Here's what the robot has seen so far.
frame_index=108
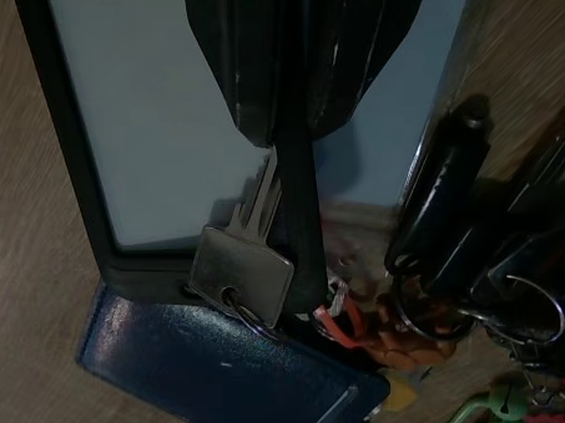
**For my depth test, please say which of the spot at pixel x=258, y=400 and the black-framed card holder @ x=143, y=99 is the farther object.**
spot at pixel x=258, y=400

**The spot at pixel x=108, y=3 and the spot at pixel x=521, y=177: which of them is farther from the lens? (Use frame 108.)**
spot at pixel x=521, y=177

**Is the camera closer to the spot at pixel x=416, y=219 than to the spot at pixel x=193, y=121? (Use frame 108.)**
No.

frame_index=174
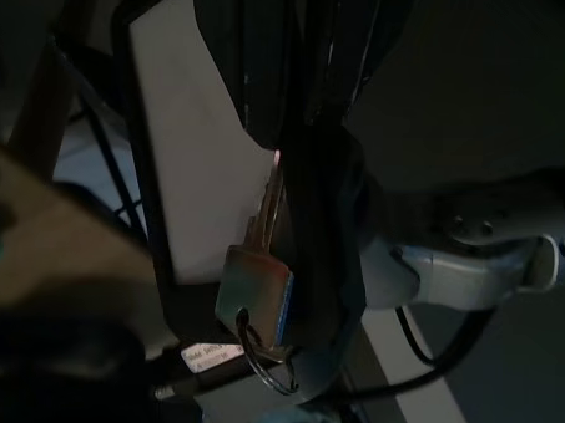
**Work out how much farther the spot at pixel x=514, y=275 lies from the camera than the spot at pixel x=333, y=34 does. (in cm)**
17.3

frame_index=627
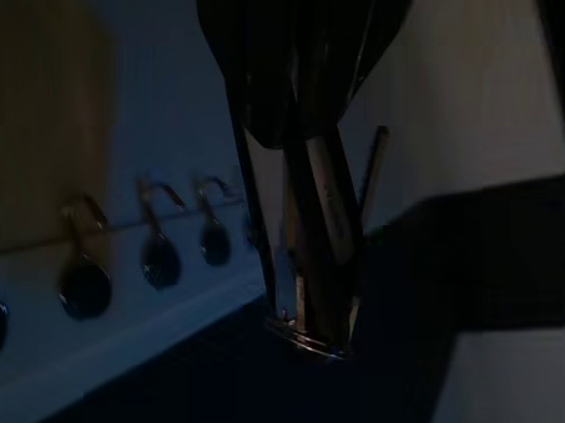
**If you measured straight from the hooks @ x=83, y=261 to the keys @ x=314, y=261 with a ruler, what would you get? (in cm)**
12.6

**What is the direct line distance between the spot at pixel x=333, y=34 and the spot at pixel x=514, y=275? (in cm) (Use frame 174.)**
20.7

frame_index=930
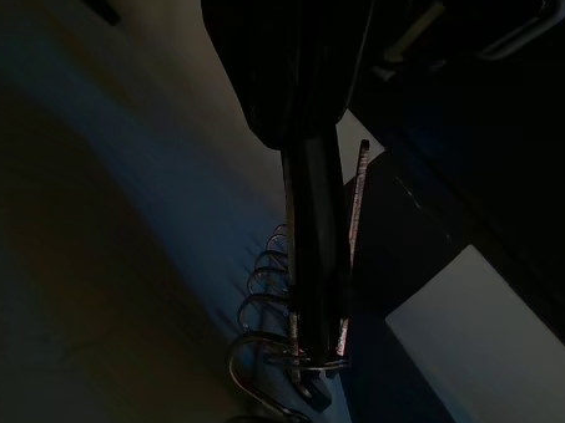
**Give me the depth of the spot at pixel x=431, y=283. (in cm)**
86.0

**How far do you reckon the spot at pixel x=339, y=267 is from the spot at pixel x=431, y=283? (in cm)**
80.2

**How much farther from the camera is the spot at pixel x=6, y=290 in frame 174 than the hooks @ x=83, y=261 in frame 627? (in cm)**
12.2

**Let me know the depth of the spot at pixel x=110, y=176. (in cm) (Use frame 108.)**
13.1

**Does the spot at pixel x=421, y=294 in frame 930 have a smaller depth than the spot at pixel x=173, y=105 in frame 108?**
No.

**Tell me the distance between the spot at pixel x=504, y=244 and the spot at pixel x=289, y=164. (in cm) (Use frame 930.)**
81.9

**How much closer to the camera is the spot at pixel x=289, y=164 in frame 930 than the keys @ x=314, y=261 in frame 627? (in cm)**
2.1

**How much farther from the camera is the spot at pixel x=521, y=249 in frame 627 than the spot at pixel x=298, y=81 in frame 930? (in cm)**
77.6

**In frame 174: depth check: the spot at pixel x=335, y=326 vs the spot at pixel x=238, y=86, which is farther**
spot at pixel x=335, y=326

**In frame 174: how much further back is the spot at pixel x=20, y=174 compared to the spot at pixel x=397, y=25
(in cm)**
19.0

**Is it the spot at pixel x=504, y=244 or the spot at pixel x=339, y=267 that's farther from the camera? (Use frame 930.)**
spot at pixel x=504, y=244

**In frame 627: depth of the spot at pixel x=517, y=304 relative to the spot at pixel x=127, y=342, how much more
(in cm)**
64.2

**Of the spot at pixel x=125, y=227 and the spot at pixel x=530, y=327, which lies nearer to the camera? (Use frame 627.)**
spot at pixel x=125, y=227

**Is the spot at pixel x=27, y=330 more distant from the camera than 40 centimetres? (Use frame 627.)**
No.

